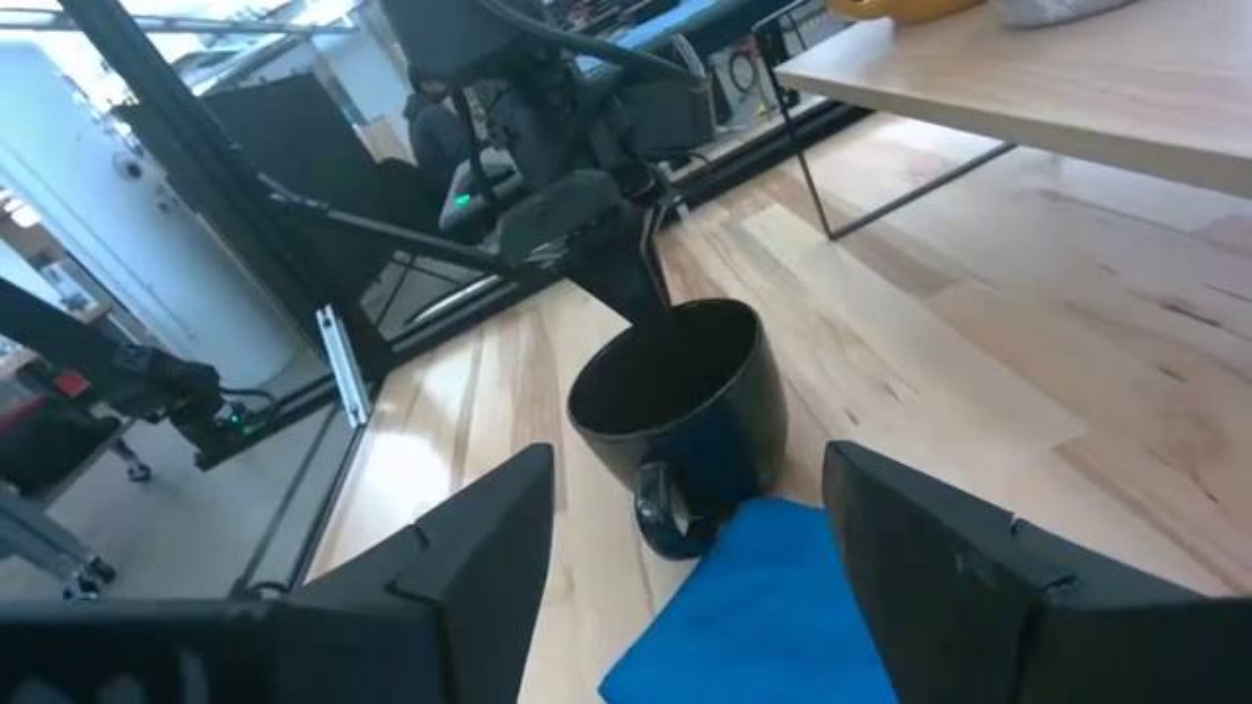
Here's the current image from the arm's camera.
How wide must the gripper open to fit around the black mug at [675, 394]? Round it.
About 9 centimeters
